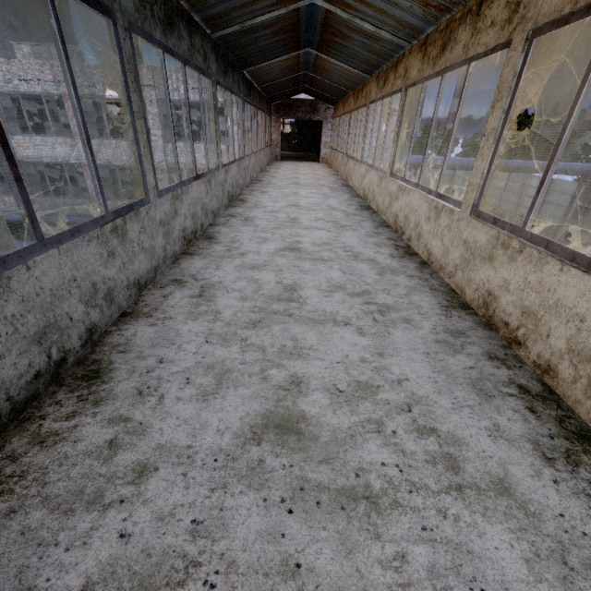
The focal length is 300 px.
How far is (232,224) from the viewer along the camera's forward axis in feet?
17.7

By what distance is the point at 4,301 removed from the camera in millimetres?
1601

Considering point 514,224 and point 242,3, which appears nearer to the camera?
point 514,224

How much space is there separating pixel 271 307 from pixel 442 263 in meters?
2.29

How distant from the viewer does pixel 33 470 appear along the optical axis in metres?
1.46

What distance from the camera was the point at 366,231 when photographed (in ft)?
17.7

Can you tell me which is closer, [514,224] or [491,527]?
[491,527]

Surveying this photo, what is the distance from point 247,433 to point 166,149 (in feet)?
65.0

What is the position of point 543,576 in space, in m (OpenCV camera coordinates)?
(0.99, 1.12, 1.18)

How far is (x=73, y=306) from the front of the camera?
6.92 ft

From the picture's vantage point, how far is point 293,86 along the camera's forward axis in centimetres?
1294

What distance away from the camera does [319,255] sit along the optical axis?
4219mm

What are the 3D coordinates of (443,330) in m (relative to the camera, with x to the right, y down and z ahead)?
(1.35, 0.31, 2.69)

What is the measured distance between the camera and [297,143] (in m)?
26.5

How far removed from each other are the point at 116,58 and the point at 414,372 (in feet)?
11.7

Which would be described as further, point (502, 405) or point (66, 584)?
point (502, 405)

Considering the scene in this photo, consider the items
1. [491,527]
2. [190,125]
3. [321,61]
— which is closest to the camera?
[491,527]

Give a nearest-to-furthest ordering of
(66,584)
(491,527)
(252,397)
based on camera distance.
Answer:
(66,584)
(491,527)
(252,397)

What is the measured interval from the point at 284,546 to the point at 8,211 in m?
25.2

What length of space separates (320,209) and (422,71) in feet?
9.93

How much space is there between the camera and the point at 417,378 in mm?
2133

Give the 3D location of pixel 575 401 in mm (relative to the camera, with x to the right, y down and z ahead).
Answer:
(1827, 689, 1927)

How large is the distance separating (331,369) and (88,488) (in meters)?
1.51
